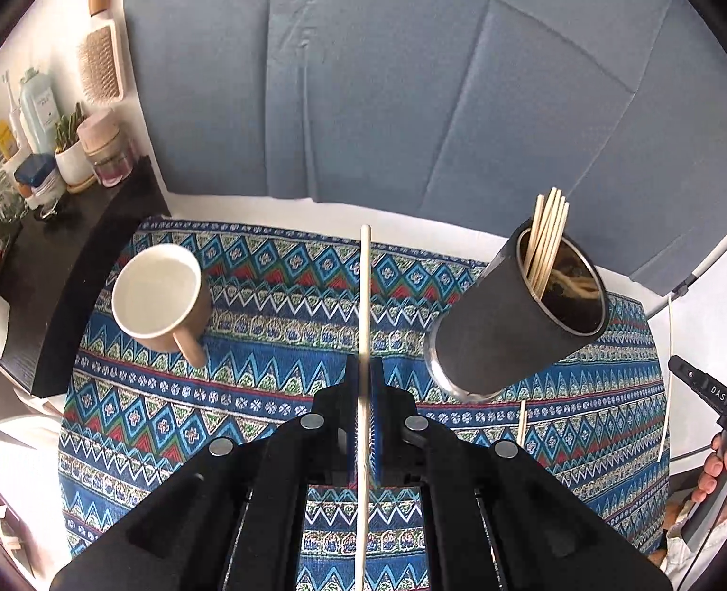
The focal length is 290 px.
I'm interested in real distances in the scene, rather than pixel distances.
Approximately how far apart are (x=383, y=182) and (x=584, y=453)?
19.20 inches

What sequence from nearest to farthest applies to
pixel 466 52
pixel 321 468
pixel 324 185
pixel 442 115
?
pixel 321 468 < pixel 466 52 < pixel 442 115 < pixel 324 185

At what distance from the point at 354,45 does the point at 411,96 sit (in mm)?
87

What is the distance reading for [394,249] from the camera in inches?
15.21

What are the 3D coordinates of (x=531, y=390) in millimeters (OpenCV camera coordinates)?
(217, 122, 319)

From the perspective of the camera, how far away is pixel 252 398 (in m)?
0.260

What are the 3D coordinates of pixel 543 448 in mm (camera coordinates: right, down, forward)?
(227, 193, 280)

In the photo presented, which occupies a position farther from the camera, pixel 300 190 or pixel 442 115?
pixel 300 190

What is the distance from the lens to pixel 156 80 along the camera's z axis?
0.223 m

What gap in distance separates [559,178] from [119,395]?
2.043 feet

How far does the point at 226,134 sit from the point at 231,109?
41mm

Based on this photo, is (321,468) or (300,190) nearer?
(321,468)

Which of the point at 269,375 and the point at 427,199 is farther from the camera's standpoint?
the point at 427,199

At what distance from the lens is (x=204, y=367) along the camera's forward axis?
0.867 feet

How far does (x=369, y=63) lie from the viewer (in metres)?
0.236

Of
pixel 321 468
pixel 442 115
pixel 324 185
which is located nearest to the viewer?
pixel 321 468

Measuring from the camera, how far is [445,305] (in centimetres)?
35.7

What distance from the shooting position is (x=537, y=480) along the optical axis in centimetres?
5.1

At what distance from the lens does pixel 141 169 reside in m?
0.300

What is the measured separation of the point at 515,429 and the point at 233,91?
0.527 m

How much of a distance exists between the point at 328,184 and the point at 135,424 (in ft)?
1.283

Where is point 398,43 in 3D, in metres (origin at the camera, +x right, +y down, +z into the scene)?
(0.036, -0.254, 0.212)

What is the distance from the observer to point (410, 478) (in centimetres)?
6.5
